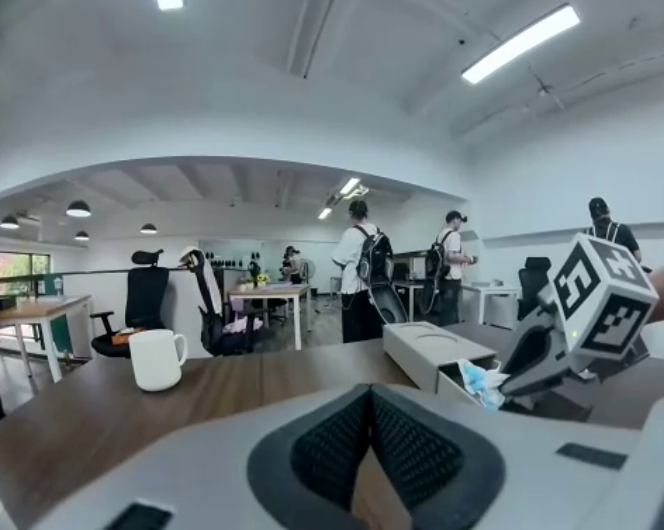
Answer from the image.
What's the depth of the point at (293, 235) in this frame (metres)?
Roughly 5.24 m from the viewpoint.
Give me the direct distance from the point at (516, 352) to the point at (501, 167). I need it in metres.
Close to 3.59 m.
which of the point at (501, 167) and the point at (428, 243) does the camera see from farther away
It would be the point at (428, 243).
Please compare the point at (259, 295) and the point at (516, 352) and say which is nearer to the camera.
The closer one is the point at (516, 352).
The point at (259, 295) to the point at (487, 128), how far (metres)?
3.85 m
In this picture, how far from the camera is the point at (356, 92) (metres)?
It's about 2.42 m away.
